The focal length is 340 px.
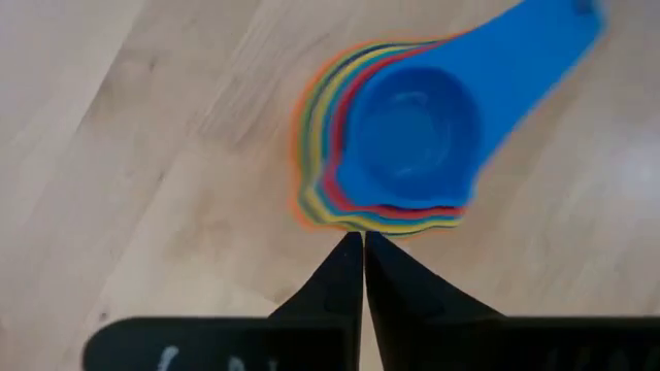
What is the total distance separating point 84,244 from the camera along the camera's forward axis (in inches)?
6.83

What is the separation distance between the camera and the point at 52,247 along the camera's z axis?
171mm

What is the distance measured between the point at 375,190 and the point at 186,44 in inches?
5.01

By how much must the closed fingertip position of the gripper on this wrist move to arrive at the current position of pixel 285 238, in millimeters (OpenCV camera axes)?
(-37, 9, 81)

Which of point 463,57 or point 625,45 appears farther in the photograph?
point 625,45

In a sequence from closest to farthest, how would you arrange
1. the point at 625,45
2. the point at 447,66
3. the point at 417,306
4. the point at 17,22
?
the point at 417,306
the point at 447,66
the point at 17,22
the point at 625,45

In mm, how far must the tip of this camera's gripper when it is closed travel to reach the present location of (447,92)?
62

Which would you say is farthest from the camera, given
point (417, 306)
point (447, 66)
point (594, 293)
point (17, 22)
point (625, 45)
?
point (594, 293)

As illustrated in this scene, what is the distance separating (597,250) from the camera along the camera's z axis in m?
0.226

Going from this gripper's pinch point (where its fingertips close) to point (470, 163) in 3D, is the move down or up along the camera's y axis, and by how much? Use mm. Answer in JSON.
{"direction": "up", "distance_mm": 28}

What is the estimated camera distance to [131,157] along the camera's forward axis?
171 mm

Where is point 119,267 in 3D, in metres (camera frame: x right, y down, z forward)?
(-0.115, 0.042, 0.178)

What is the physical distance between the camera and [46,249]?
0.171 meters

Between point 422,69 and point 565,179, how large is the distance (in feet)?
0.527

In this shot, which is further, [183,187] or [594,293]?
[594,293]

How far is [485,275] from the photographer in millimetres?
215

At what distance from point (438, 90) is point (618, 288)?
22.6cm

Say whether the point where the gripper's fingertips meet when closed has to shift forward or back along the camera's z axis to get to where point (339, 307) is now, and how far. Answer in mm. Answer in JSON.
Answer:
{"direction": "back", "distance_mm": 50}

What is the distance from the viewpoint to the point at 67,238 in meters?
0.172

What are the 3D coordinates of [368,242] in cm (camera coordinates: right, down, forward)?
(1.0, 1.5, 9.4)

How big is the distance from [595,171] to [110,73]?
0.957 ft

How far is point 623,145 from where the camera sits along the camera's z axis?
0.218 meters

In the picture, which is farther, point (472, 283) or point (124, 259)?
point (472, 283)

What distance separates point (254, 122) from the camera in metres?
0.179

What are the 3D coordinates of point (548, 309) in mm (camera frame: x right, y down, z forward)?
(148, 83, 227)

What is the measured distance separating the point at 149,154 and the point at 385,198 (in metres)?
0.129

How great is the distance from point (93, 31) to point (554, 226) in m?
0.287
